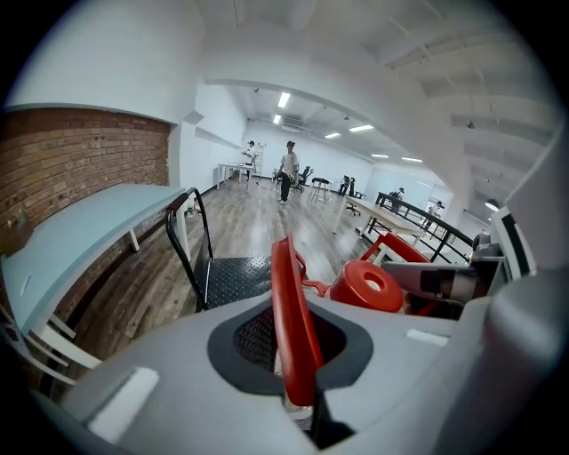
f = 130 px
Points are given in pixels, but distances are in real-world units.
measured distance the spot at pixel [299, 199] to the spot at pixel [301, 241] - 2597 mm
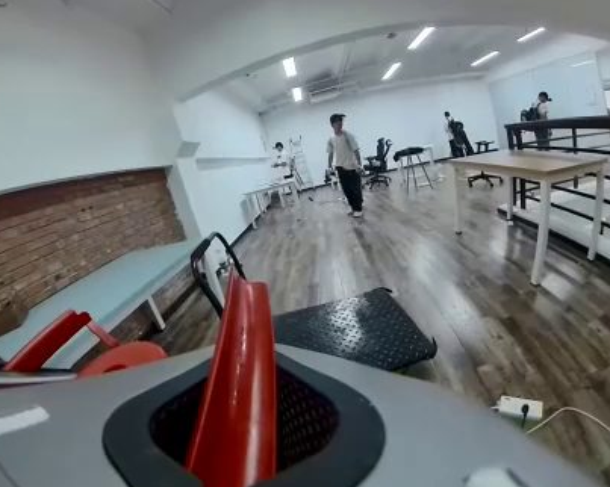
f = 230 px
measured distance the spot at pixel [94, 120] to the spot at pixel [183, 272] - 1668 mm
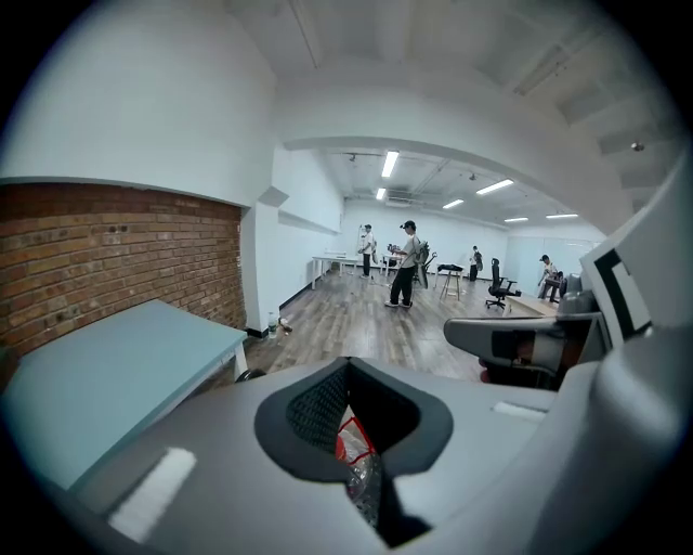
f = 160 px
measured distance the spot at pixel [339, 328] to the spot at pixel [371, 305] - 1060 mm
